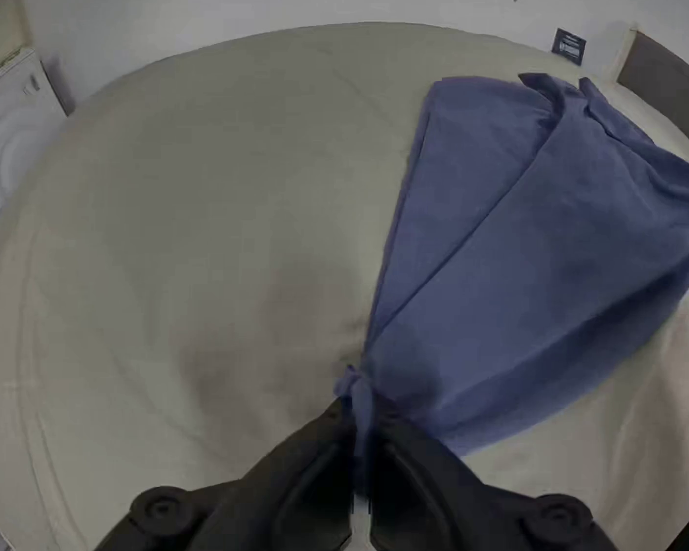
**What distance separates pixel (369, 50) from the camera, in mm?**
374

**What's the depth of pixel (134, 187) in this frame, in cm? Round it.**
21

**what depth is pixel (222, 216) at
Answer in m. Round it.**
0.18

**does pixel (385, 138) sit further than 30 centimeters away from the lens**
no

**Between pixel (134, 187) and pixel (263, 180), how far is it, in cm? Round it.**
14

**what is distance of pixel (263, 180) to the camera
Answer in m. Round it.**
0.19

